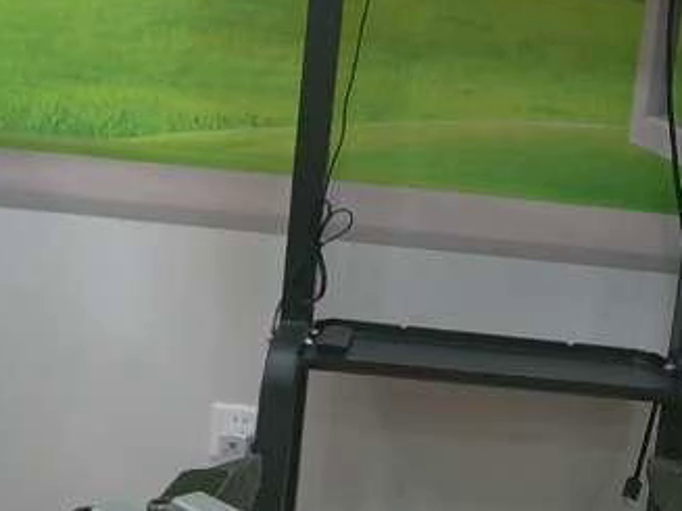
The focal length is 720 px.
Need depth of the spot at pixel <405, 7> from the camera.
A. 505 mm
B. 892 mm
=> B.
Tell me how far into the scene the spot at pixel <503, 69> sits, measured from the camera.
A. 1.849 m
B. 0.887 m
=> B.
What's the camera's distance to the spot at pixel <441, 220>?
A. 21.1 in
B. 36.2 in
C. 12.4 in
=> B.
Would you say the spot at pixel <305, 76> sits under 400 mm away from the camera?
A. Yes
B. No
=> B.
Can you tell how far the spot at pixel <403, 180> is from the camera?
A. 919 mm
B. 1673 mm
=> A.
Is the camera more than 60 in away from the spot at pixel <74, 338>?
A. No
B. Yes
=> A.
